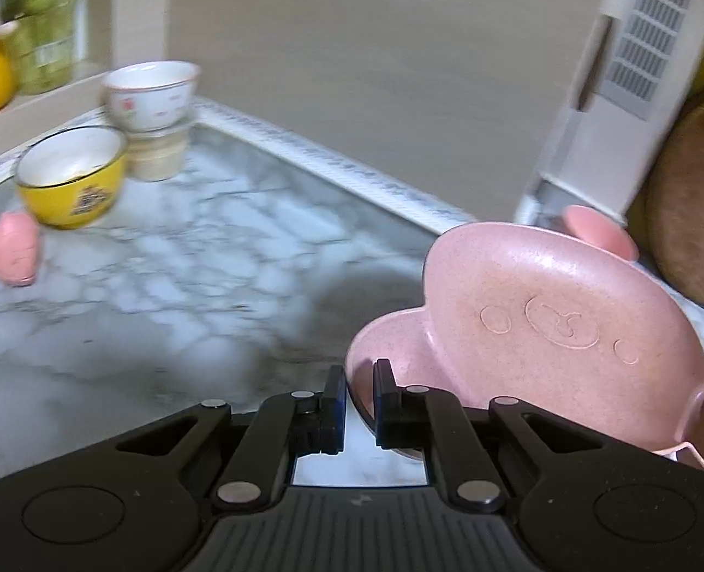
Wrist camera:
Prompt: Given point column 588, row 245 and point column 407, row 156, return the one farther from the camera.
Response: point column 407, row 156

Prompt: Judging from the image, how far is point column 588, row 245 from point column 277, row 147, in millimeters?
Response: 324 mm

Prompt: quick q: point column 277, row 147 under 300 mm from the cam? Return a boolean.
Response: false

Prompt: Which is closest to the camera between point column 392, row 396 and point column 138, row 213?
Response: point column 392, row 396

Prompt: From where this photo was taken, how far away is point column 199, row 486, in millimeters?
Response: 68 mm

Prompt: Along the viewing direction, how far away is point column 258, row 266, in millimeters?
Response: 370 mm

